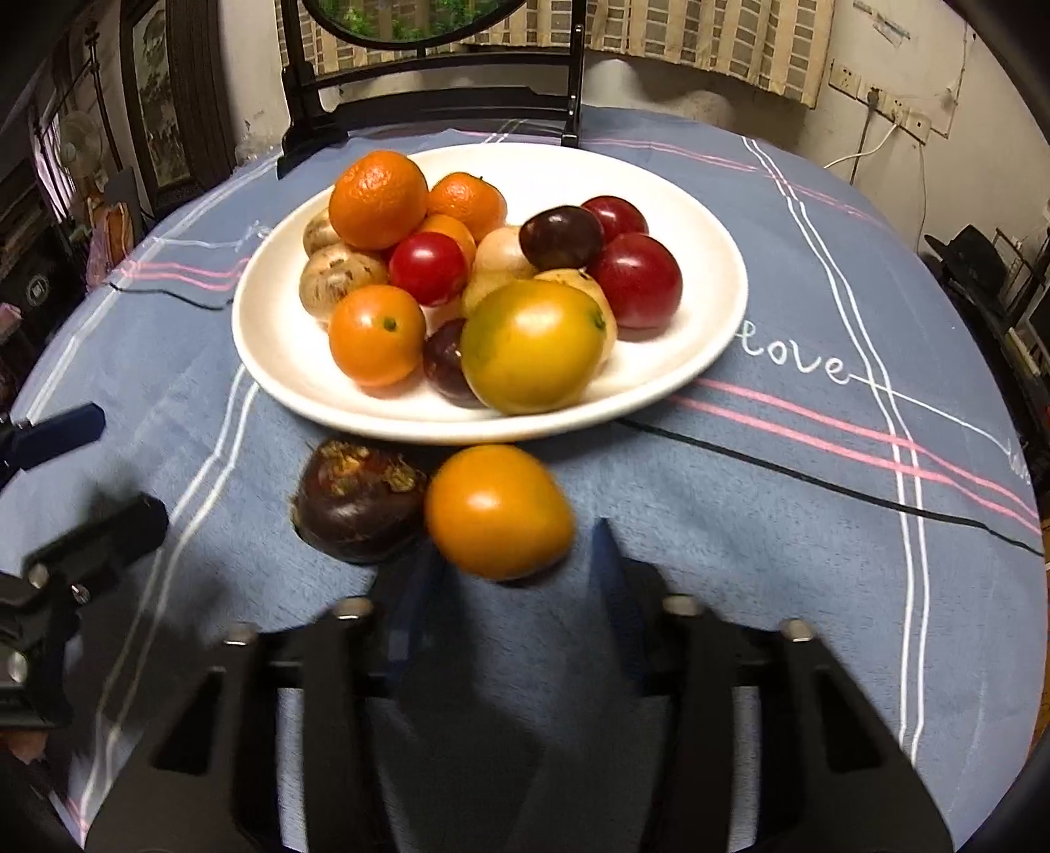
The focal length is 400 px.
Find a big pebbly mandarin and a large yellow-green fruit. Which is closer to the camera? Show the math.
Big pebbly mandarin: pixel (378, 201), depth ≈ 13.8 cm
Large yellow-green fruit: pixel (532, 345), depth ≈ 9.7 cm
Comparison: 9.7 < 13.8
Closer to the camera: large yellow-green fruit
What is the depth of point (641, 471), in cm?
13.4
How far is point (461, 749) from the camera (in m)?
0.09
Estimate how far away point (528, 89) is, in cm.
31.8
